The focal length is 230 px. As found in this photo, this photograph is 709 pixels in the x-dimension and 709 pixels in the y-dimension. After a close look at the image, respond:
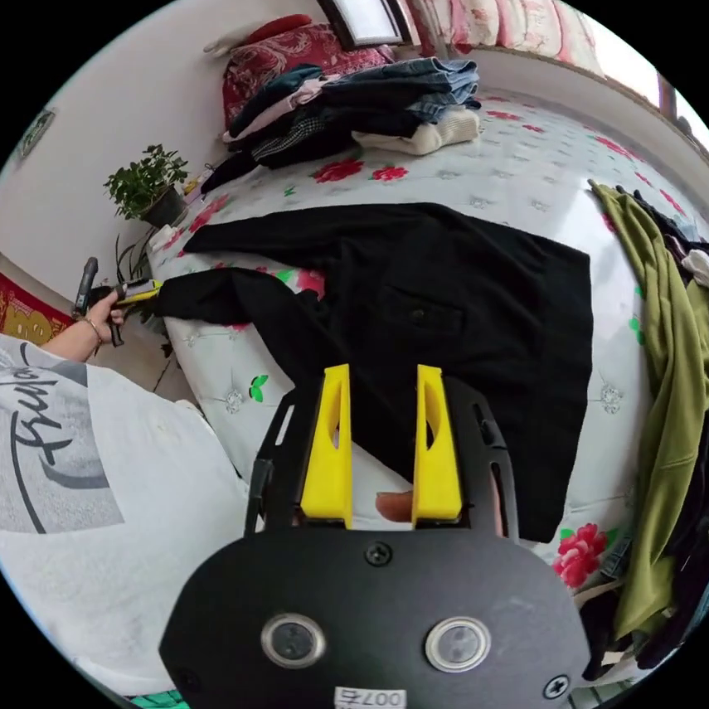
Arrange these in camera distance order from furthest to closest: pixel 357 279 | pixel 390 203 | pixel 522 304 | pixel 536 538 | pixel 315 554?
pixel 390 203 > pixel 357 279 > pixel 522 304 > pixel 536 538 > pixel 315 554

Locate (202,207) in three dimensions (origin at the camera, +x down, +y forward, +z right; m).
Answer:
(-0.597, 0.725, -0.615)

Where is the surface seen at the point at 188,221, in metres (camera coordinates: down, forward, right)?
(-0.539, 0.717, -0.666)

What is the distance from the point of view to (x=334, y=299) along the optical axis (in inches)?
11.09

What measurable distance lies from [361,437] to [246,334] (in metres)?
0.228

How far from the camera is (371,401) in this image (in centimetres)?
21.3

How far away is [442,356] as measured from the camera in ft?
0.708

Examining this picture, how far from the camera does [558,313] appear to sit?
19.2 centimetres

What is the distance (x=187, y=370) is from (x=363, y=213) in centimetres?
38.9

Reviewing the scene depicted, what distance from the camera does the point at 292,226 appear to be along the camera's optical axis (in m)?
0.386

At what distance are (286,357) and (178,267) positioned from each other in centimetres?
56.8

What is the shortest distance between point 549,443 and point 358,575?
218 mm

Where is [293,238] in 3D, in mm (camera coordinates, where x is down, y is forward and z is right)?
(-194, 358, -102)

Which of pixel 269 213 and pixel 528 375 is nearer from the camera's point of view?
pixel 528 375

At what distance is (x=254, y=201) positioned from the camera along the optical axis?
54.3 centimetres

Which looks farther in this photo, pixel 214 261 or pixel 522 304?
pixel 214 261

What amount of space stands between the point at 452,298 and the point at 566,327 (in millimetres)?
134

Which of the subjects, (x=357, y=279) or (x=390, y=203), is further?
(x=390, y=203)

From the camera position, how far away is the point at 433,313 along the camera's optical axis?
0.236m

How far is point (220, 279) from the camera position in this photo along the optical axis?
0.383m

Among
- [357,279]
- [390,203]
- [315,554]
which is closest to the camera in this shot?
[315,554]

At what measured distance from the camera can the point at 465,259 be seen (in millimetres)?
252

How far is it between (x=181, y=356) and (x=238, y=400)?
7.97 inches
